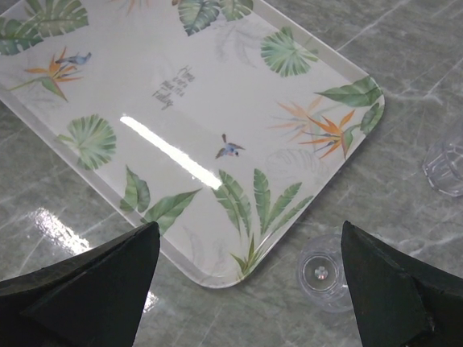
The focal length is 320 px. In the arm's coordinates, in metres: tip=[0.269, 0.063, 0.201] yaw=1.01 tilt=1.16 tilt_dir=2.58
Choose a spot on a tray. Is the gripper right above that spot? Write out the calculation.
Tray: at (204, 113)
Spot straight below the gripper: (256, 258)
Offset right in the image ≈ -0.064 m
Offset up in the image ≈ 0.168 m
Image right, in the arm's axes = (cos(yaw), sin(yaw)) = (cos(1.01), sin(1.01)) = (0.532, 0.847)
Image up, in the arm's axes = (-sin(yaw), cos(yaw)) = (-0.847, 0.532)
Move = offset right × image right + offset up × image up = -0.064 × (0.532, 0.847) + 0.168 × (-0.847, 0.532) = (-0.176, 0.035) m
New position = tip + move = (0.269, 0.063) + (-0.176, 0.035) = (0.093, 0.098) m
Length of the move = √((-0.176)² + 0.035²) = 0.179 m
Lined up (within 0.02 m)? 0.179 ≥ 0.02, so no
